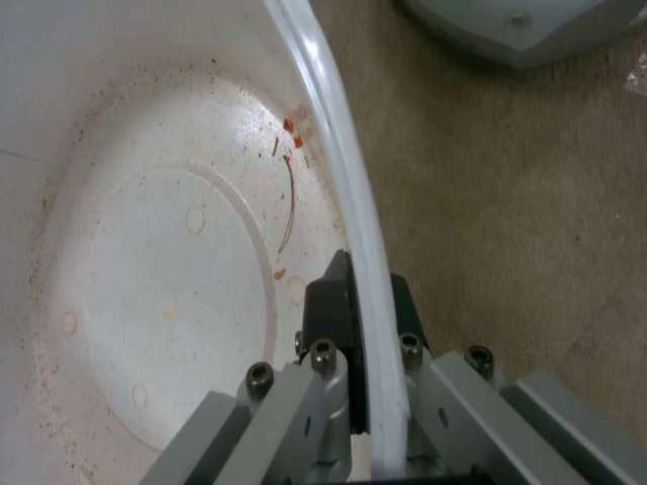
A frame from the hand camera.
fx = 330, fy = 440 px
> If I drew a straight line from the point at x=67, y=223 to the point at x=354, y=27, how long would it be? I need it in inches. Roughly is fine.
25 in or so.
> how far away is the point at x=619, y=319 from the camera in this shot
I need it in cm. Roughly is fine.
About 61 cm from the camera.
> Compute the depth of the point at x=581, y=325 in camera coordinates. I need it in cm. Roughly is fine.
63 cm from the camera.
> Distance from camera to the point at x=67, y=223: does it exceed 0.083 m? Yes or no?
yes
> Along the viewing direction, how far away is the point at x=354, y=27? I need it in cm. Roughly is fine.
I'd say 70 cm.
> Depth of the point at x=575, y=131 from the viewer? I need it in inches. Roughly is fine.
23 in or so.
